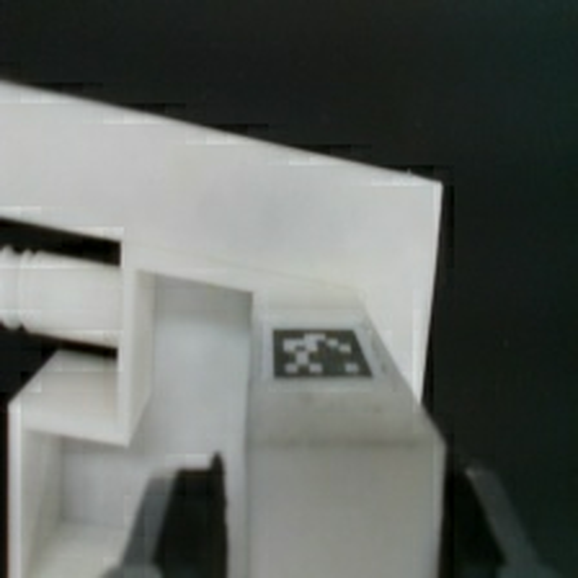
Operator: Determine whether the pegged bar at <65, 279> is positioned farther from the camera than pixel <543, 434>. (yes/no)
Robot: no
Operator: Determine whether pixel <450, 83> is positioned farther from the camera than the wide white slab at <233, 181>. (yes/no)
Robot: yes
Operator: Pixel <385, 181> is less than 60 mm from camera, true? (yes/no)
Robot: no
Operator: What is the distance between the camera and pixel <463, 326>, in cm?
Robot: Looks like 15.7 cm.
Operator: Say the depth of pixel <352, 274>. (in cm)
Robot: About 12.3 cm.
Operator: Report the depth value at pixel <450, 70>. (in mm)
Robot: Depth: 147 mm.
